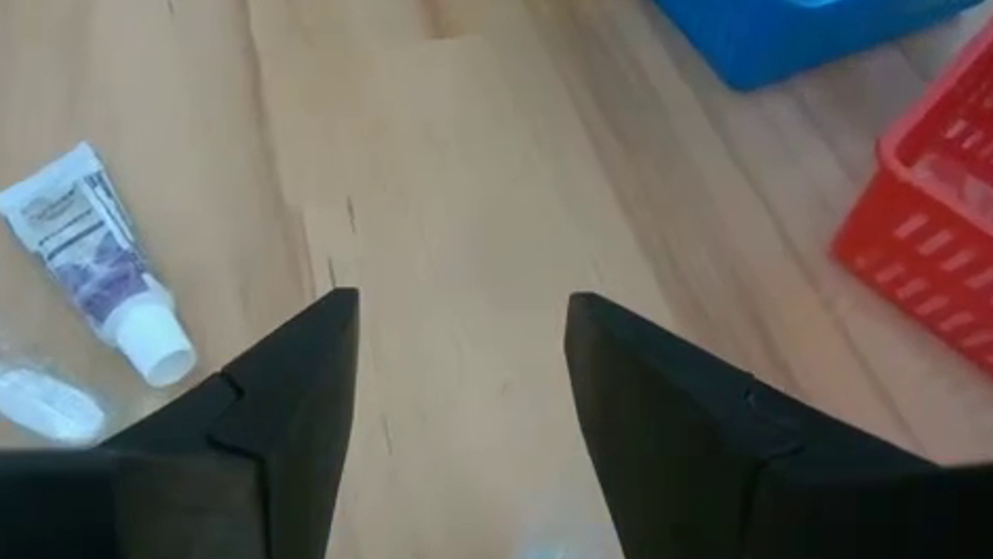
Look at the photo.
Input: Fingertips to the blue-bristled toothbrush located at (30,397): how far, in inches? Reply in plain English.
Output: 5.5 inches from the fingertips.
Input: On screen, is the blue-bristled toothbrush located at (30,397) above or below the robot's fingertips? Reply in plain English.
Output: The blue-bristled toothbrush located at (30,397) appears below the robot's fingertips in the picture.
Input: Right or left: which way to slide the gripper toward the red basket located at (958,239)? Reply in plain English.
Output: Right, judging by the image.
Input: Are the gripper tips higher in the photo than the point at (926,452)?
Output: Yes.
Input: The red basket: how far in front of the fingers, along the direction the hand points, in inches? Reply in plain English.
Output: 2.6 inches or so.
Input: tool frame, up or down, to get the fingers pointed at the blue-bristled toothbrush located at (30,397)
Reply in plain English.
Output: Go down.
